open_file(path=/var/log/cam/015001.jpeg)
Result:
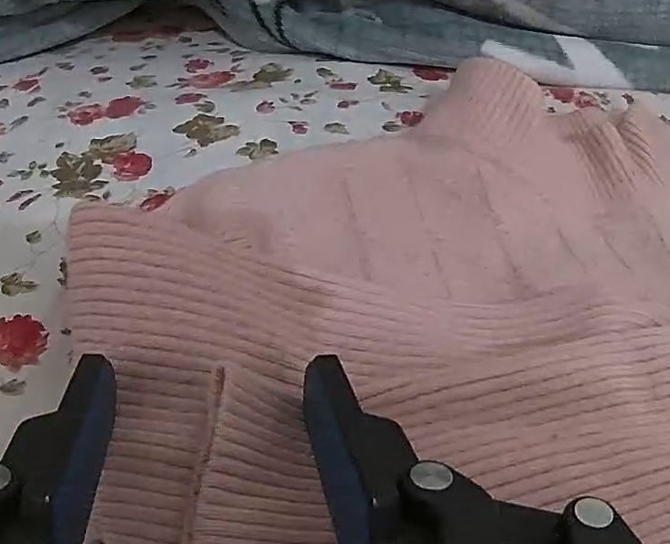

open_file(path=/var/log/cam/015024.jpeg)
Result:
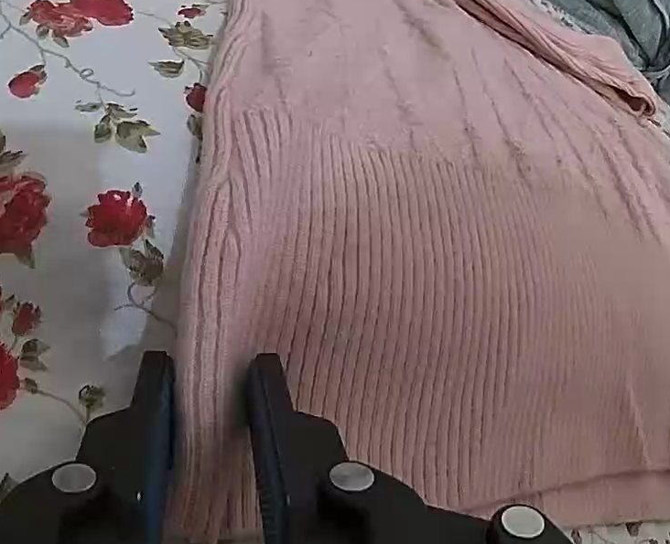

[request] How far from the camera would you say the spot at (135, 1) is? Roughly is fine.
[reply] Roughly 15 centimeters.
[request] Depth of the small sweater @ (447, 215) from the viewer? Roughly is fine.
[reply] Roughly 16 centimeters.
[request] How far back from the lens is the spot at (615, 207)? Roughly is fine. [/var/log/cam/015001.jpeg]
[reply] Roughly 21 centimeters.
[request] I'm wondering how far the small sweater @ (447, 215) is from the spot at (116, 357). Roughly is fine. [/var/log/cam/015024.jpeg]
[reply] Roughly 10 centimeters.
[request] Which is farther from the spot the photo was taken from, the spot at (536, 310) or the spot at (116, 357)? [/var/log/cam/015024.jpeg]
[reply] The spot at (536, 310).
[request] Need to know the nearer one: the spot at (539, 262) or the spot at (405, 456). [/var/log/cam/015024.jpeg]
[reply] The spot at (405, 456).
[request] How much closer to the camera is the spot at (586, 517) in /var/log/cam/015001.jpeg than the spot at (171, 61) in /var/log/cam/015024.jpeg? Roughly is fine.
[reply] 7 centimeters.
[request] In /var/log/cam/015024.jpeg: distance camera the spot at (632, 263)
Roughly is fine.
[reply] Roughly 20 centimeters.
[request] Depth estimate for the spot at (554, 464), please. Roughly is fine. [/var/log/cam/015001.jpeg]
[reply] Roughly 11 centimeters.
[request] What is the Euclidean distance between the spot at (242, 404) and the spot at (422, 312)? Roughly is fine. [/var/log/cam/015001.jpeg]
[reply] Roughly 6 centimeters.
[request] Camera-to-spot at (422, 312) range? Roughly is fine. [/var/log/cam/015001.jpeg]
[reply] Roughly 16 centimeters.
